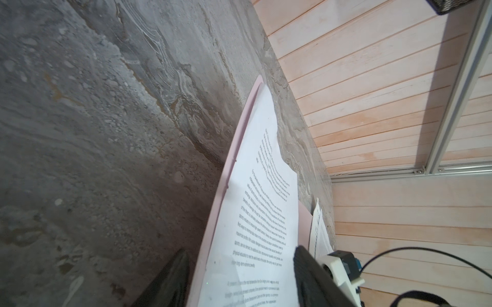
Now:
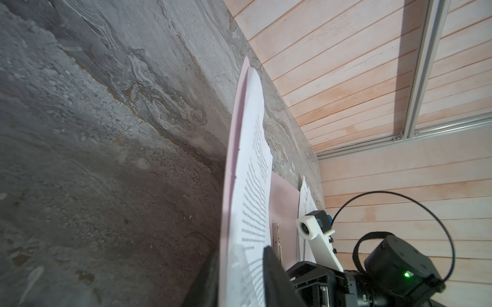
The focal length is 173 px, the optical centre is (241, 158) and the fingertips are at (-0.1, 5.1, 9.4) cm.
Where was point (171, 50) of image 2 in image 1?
[213, 66]
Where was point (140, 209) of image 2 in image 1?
[172, 223]
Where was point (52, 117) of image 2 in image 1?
[109, 126]
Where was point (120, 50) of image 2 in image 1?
[170, 65]
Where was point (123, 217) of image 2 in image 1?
[156, 231]
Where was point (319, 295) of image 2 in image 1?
out of view
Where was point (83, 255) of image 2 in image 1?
[119, 267]
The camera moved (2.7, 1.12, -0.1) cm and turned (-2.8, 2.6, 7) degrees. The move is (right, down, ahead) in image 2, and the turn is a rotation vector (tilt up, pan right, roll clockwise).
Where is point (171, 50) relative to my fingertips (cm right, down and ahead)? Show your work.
Same point in image 1: (213, 66)
Lens distortion: small
Without the rotation = (213, 66) rotated by (2.8, -2.6, -7) degrees = (192, 59)
Parallax in x = 192 - 171 = 21 px
Pixels from centre = 192 - 241 = -49 px
Depth = (focal length * move right - pixels from centre * move ahead) / parallax = (173 * 2.7 - (-49) * (-0.1)) / 21 = (467.1 - 4.9) / 21 = 462.2 / 21 = 22.0 cm
Right of the camera ~ -8.9 cm
Down from the camera ~ -12.9 cm
From the fingertips = (right, down, depth) - fingertips = (-8.9, -12.9, 22.0) - (-0.1, 5.1, 9.4) = (-8.8, -18.0, 12.6) cm
Between the fingers? no
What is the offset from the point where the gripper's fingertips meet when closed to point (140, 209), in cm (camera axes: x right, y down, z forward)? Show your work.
Same point in image 1: (172, 223)
Lens distortion: small
Without the rotation = (172, 223) rotated by (2.8, -2.6, -7) degrees = (172, 223)
Parallax in x = 172 - 140 = 32 px
Pixels from centre = 172 - 241 = -69 px
Depth = (focal length * move right - pixels from centre * move ahead) / parallax = (173 * 2.7 - (-69) * (-0.1)) / 32 = (467.1 - 6.9) / 32 = 460.2 / 32 = 14.4 cm
Right of the camera ~ -8.4 cm
Down from the camera ~ 4.0 cm
From the fingertips = (right, down, depth) - fingertips = (-8.4, 4.0, 14.4) - (-0.1, 5.1, 9.4) = (-8.3, -1.1, 5.0) cm
Between the fingers? no
